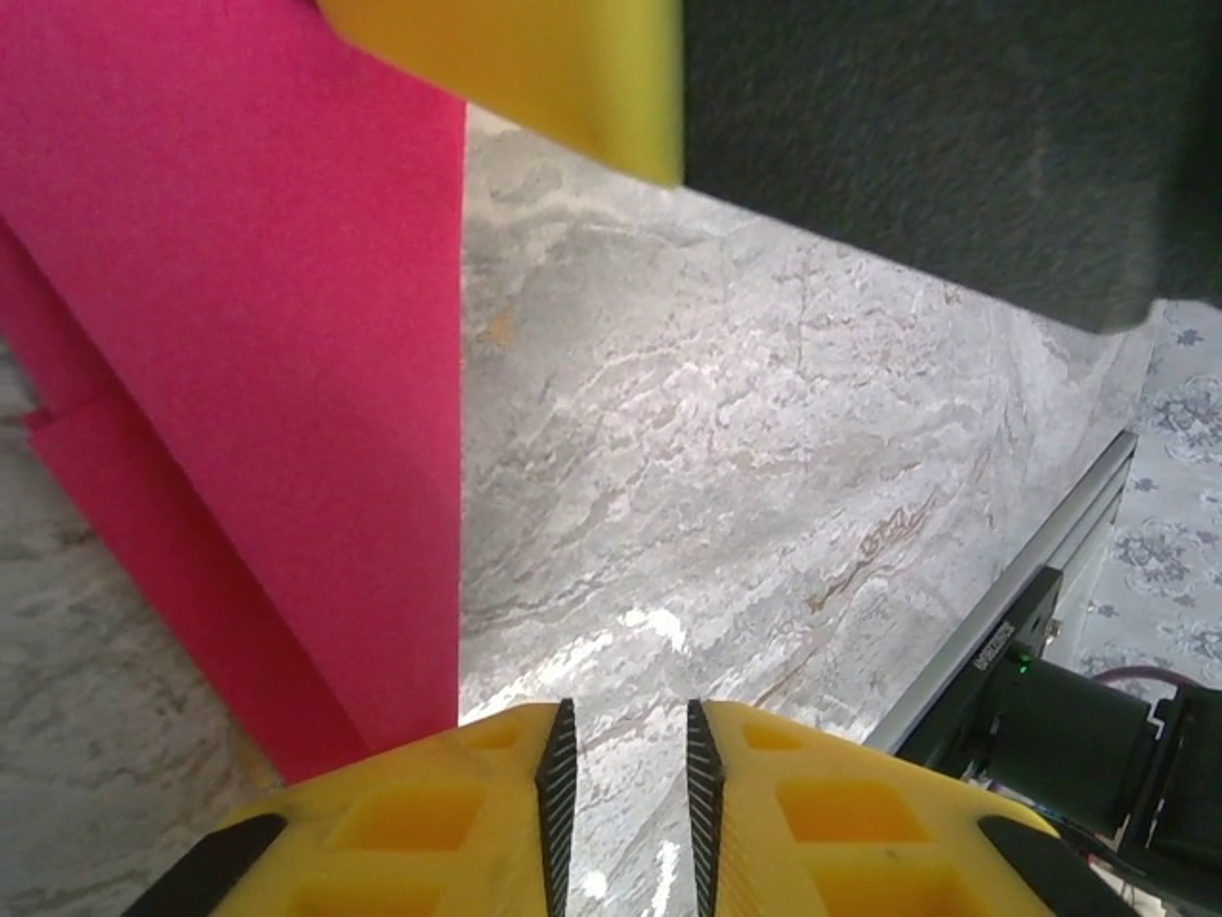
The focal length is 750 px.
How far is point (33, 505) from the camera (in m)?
0.061
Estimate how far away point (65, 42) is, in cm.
5.3
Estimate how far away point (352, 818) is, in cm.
6.3
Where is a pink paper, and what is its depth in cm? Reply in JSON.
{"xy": [251, 344], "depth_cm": 6.8}
